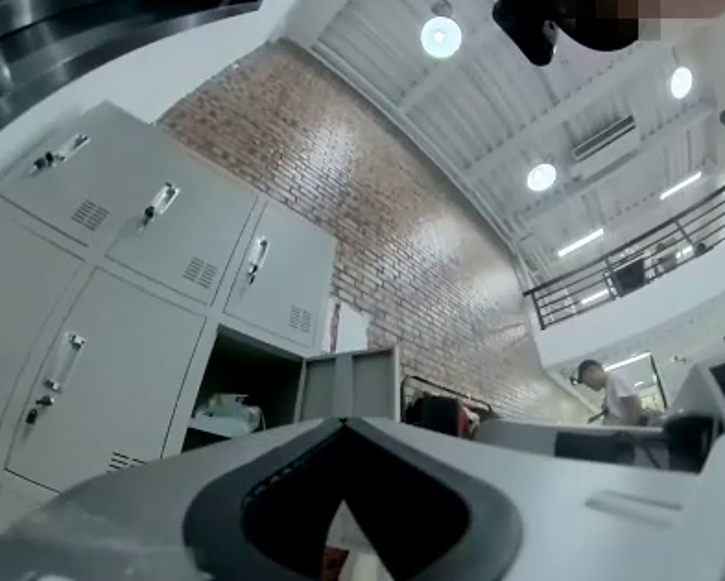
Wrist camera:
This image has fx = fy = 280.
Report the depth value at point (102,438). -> 1.1 ft
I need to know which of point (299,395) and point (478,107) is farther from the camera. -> point (478,107)
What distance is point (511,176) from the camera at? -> 14.1 ft
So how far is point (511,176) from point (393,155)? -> 8.7 ft
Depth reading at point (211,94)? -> 4.4 ft
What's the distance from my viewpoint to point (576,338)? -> 12.0 ft
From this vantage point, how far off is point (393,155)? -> 9.4 ft
